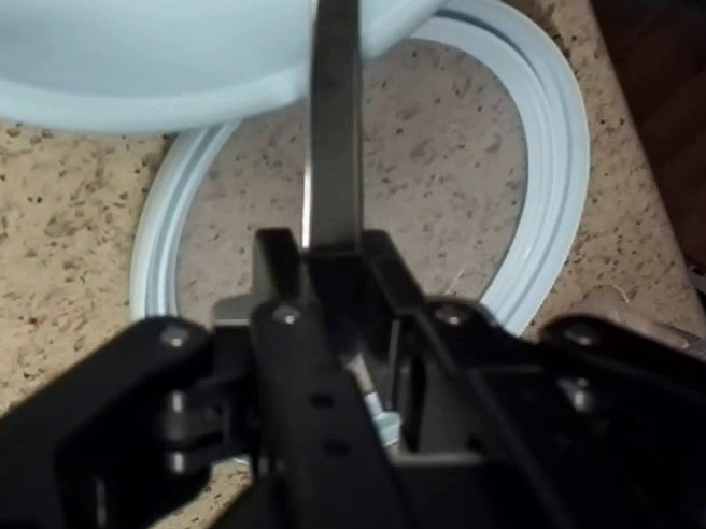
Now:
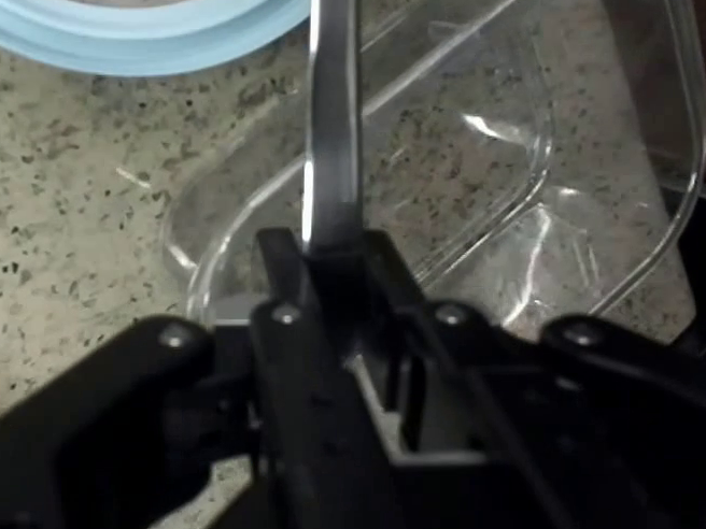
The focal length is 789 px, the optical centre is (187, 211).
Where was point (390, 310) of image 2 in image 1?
on the gripper
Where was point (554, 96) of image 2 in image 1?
hidden
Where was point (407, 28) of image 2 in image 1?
hidden
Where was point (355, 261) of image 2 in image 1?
on the gripper
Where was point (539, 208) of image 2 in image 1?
hidden
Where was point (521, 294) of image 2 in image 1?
hidden
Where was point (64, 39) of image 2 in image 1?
hidden
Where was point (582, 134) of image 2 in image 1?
hidden
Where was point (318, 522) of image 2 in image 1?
on the gripper
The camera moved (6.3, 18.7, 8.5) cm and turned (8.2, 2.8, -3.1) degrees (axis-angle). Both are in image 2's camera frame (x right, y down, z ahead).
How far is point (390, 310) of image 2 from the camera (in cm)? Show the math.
Match in image 1: it moves with the camera, so can't triangulate
Depth by eye: about 14.1 cm
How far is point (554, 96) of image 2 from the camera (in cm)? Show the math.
Match in image 1: hidden, so can't triangulate
Depth by eye: about 31.6 cm
